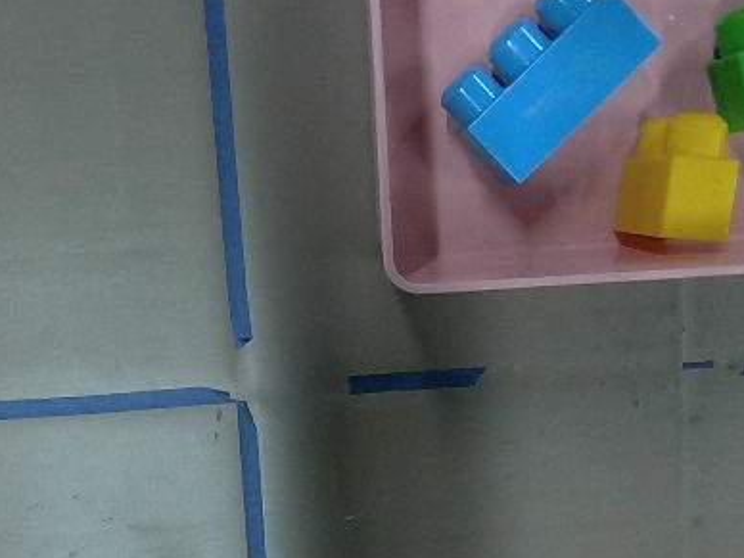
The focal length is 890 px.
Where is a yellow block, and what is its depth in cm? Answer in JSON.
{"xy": [679, 177], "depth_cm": 40.6}
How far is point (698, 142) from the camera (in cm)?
40.9
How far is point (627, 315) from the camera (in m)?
0.48
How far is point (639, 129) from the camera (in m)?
0.46
